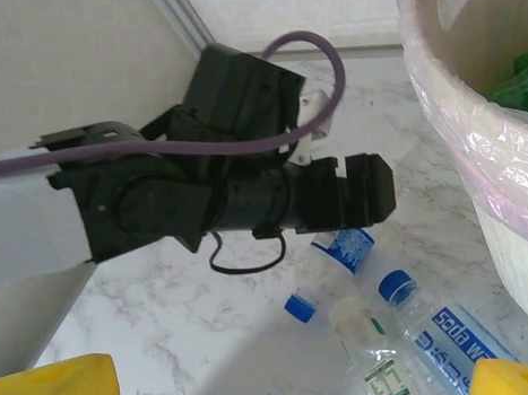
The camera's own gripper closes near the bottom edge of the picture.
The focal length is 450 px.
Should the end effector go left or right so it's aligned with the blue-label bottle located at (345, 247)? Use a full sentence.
For alignment with the blue-label bottle located at (345, 247), the direction of travel is right.
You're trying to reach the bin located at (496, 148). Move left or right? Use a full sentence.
For alignment with the bin located at (496, 148), the direction of travel is right.
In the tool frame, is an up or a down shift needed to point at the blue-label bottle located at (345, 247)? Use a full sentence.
For pointing at the blue-label bottle located at (345, 247), the required vertical shift in the end effector's frame is down.
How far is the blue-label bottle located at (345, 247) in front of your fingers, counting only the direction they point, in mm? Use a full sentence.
Only counting the approach direction, the blue-label bottle located at (345, 247) is forward of the fingertip plane by 323 mm.
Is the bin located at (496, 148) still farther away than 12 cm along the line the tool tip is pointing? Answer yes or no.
No
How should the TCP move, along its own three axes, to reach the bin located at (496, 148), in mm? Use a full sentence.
The fingertips will meet the bin located at (496, 148) after a gripper-frame move of 72 mm right, 26 mm up and 83 mm forward.
